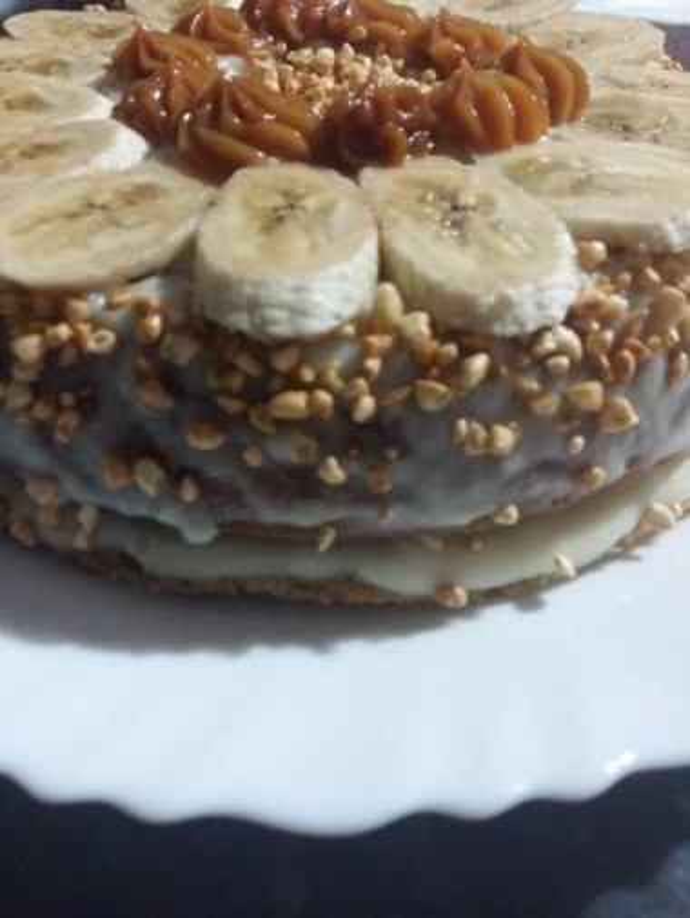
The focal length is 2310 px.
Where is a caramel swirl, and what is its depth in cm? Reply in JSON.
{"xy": [247, 129], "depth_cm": 42.2}
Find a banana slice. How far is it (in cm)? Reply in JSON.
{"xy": [473, 247], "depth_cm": 39.4}
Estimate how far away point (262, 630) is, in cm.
40.5
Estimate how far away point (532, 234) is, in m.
0.397
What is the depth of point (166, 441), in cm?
39.5
